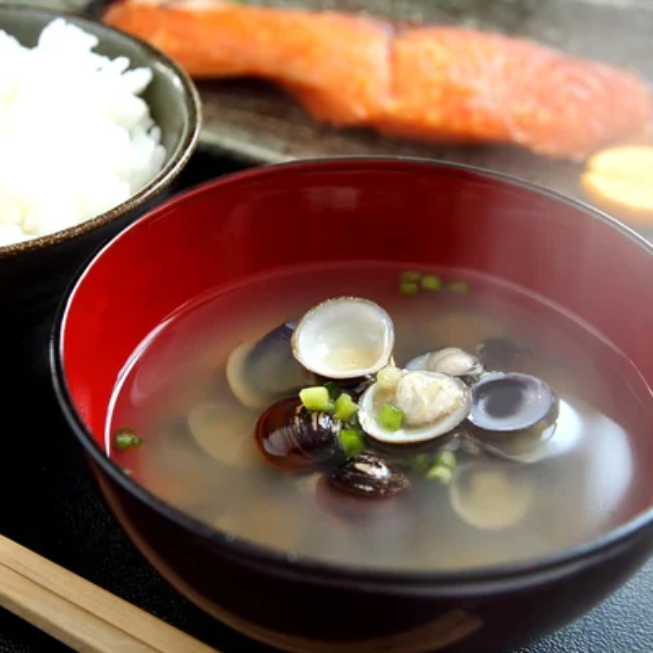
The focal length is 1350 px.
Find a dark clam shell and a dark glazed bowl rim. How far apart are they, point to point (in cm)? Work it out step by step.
Dark clam shell: at (513, 412), depth ≈ 26.7 cm
Dark glazed bowl rim: at (387, 573), depth ≈ 20.7 cm
Difference across the image ≈ 3.7 cm
Depth difference = 26.7 − 20.7 = 6.0 cm
Straight-line distance = √(difference across the image² + depth difference²) = √(3.7² + 6.0²) = 7.0 cm
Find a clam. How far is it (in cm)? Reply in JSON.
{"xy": [415, 407], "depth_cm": 26.3}
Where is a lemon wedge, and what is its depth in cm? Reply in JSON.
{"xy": [644, 185], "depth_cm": 38.6}
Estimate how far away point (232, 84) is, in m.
0.462
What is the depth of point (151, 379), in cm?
28.8
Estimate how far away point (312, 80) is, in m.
0.435
